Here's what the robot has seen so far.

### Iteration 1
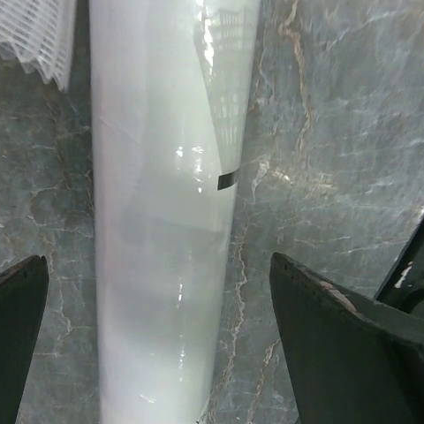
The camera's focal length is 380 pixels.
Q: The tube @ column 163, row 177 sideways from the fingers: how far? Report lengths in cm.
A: 0.2 cm to the right, roughly.

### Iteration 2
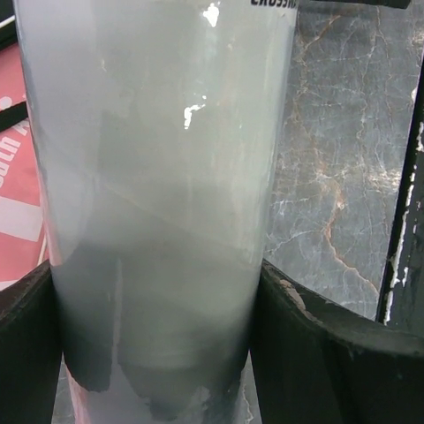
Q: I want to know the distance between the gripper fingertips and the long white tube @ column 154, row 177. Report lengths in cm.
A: About 7.6 cm straight-line.

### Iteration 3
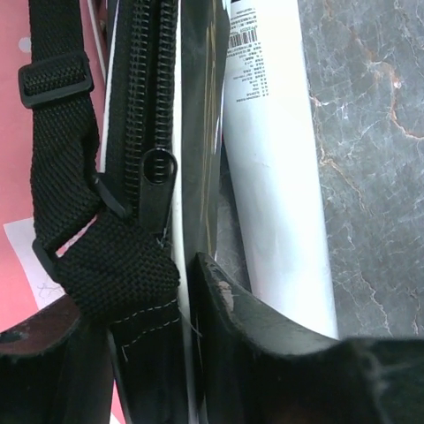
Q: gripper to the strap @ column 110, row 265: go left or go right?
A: Left.
